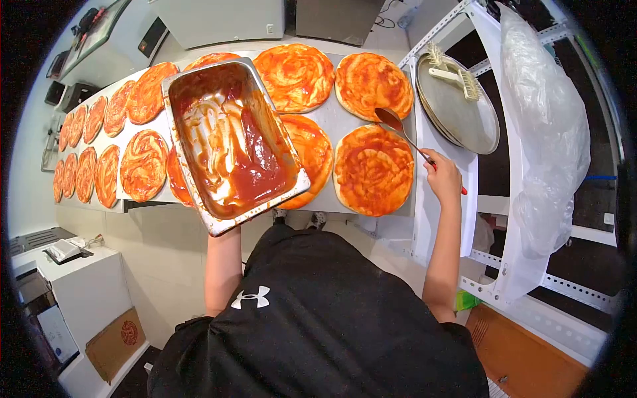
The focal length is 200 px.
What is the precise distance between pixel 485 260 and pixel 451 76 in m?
0.59

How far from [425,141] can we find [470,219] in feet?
1.02

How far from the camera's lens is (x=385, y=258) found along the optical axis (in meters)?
1.50

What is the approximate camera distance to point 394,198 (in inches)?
20.66

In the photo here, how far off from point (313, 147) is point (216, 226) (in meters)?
0.34

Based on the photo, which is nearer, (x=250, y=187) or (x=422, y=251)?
(x=250, y=187)

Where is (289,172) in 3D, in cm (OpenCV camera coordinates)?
(-4.5, -5.6, 29.0)

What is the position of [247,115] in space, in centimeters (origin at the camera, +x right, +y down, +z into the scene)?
(-12.5, -16.3, 30.6)

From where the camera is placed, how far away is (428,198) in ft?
1.67

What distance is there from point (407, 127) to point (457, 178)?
301 millimetres

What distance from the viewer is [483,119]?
45.7cm

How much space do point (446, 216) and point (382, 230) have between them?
0.57m

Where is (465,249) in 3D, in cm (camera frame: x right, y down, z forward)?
(49.9, 13.5, 56.3)

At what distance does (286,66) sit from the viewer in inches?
18.29

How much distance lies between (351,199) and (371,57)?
455 mm

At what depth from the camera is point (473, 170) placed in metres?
0.54

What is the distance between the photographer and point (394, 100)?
50.7 centimetres

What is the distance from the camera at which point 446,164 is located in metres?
0.34

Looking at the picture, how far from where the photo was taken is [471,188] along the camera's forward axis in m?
0.55
